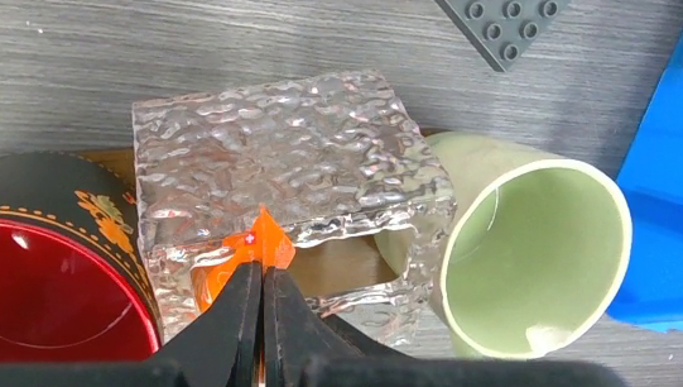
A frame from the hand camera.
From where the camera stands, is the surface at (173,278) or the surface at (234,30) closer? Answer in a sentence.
Between the surface at (173,278) and the surface at (234,30), the one closer to the camera is the surface at (173,278).

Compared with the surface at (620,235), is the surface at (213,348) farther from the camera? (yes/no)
No

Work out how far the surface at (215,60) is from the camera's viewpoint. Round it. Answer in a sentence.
The range from the camera to the surface at (215,60) is 28 cm.

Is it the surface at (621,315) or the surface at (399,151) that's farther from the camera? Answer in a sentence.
Of the two, the surface at (621,315) and the surface at (399,151), the farther is the surface at (621,315).

